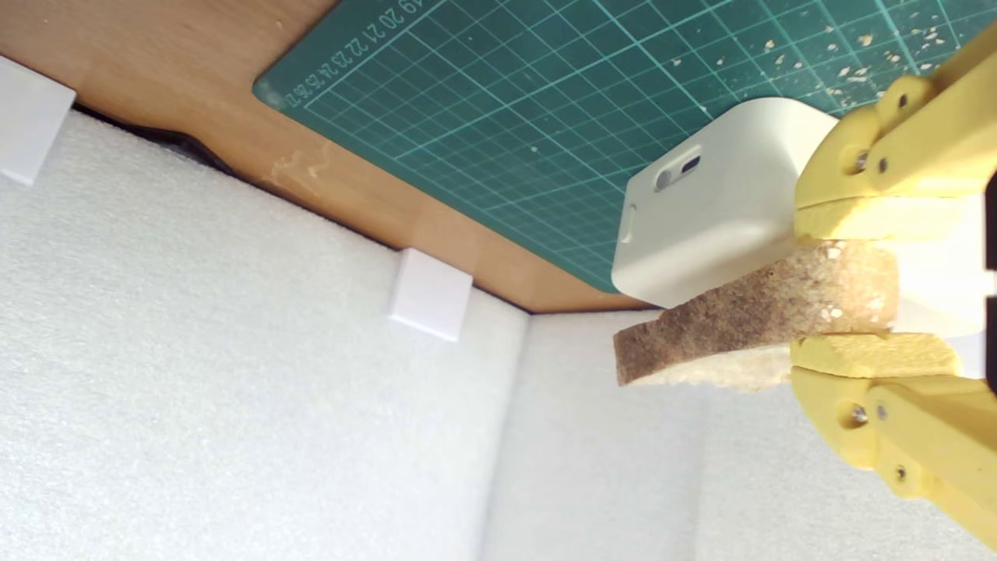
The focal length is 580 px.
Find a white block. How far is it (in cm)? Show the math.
Location: (431, 285)
Endpoints: (421, 329), (439, 260)
Size in the image = √((439 - 421)² + (329 - 260)²) = 71 px
True size ≈ 6.4 cm
Depth = focal length × true size / size in the image = 580 × 6.4 / 71 = 52.3 cm
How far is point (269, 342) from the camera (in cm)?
43.8
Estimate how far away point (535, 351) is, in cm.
58.0
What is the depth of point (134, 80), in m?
0.350
